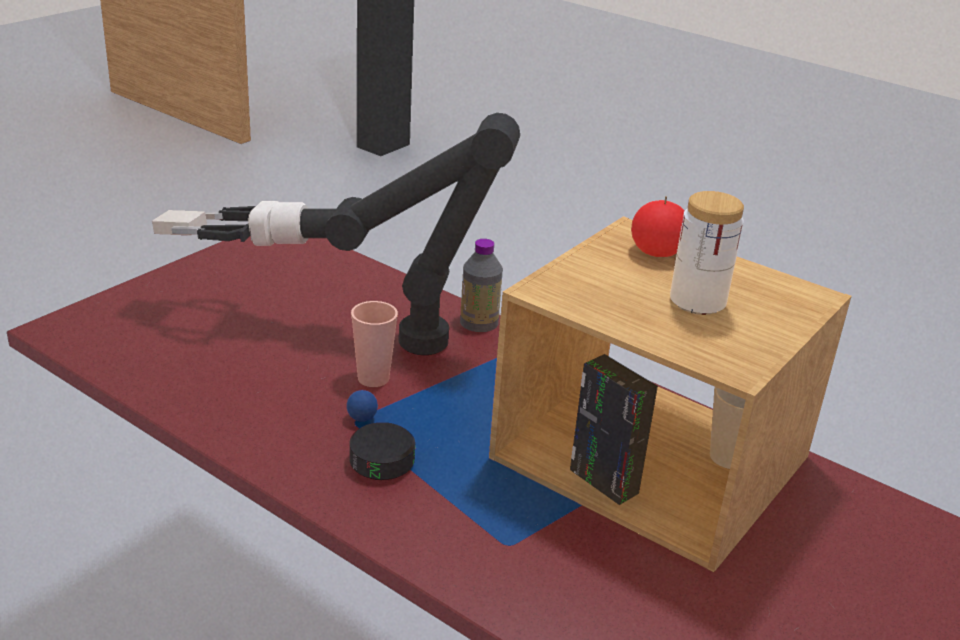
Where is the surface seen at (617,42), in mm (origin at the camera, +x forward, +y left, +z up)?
(5850, -740, 1492)

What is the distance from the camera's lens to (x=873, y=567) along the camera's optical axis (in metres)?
1.31

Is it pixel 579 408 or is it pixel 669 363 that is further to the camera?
pixel 579 408

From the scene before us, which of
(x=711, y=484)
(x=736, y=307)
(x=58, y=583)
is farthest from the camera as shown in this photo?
(x=58, y=583)

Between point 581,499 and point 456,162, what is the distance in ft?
1.60

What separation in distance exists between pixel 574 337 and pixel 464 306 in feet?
0.84

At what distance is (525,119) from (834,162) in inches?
51.85

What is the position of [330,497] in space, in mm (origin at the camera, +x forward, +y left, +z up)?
(1356, 186, -221)

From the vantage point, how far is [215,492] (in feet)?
8.27

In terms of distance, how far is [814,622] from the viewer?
1224mm

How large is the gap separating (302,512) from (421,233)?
8.088 feet

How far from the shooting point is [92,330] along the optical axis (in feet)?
5.42

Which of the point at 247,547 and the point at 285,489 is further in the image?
the point at 247,547

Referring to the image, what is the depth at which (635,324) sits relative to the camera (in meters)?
1.27

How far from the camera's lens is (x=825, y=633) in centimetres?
121.1

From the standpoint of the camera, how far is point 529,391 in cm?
145.2

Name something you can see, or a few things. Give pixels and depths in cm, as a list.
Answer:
- bottle (481, 289): 167.7 cm
- box (612, 428): 132.7 cm

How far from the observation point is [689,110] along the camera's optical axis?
4.99m
